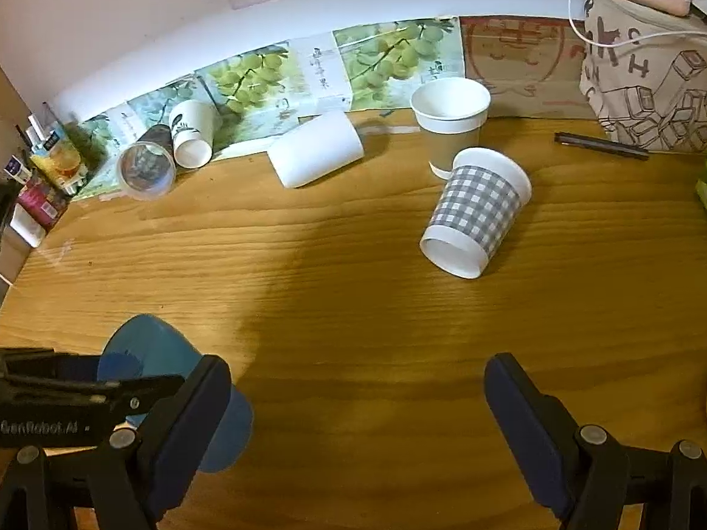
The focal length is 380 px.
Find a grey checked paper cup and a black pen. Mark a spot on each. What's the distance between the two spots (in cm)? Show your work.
Grey checked paper cup: pixel (478, 214), depth ≈ 25.6 cm
Black pen: pixel (603, 146), depth ≈ 32.8 cm
Difference in the image plane ≈ 19.7 cm
Depth difference = 32.8 - 25.6 = 7.2 cm
Straight-line distance = √(difference in the image plane² + depth difference²) = √(19.7² + 7.2²) = 21.0 cm
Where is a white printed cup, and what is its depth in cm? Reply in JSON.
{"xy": [193, 132], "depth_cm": 43.9}
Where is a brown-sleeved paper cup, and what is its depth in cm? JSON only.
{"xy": [448, 120], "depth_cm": 29.0}
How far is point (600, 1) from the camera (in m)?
0.254
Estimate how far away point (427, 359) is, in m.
0.263
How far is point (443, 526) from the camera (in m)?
0.192
